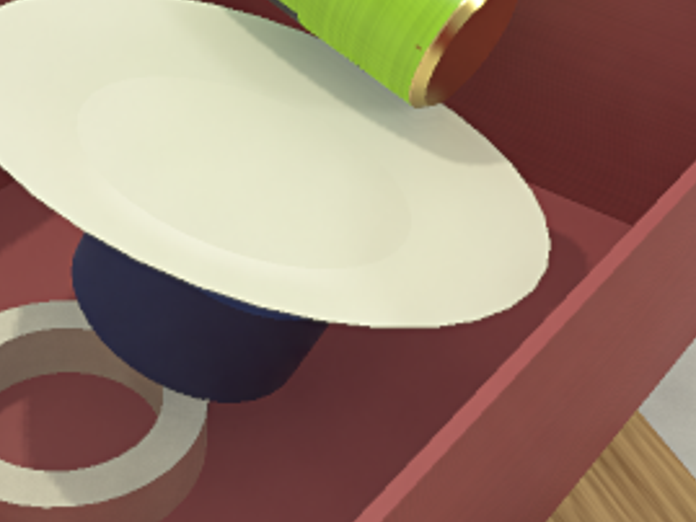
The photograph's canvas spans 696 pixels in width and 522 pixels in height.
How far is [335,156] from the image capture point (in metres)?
0.55

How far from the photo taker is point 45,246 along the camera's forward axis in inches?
23.87

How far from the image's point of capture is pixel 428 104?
0.58 metres

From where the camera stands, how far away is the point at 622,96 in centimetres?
62.3

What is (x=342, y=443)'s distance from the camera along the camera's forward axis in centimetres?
52.9

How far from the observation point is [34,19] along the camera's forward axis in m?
0.53

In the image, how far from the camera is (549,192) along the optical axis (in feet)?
2.20

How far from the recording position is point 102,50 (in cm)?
54.6

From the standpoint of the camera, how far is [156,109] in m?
0.53
